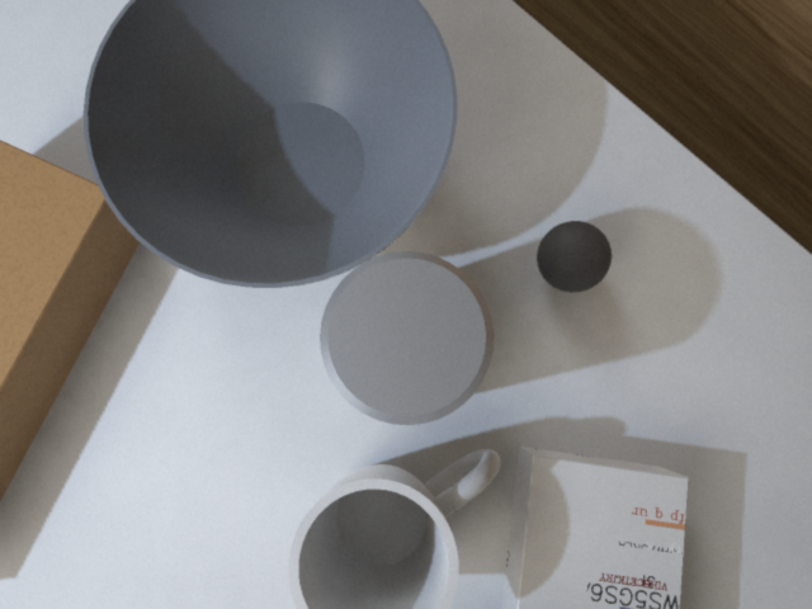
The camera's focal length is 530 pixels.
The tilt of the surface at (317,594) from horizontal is 88°.
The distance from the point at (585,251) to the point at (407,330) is 130 mm.
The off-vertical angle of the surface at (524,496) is 2°.
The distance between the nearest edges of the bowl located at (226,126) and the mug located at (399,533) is 95 mm.
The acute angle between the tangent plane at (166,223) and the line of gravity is 29°.
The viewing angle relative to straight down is 8°.
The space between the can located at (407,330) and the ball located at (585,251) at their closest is 55 mm.
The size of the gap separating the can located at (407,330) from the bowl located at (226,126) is 7 mm.
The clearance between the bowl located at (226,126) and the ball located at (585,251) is 77 mm.
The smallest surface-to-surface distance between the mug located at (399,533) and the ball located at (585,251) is 102 mm.
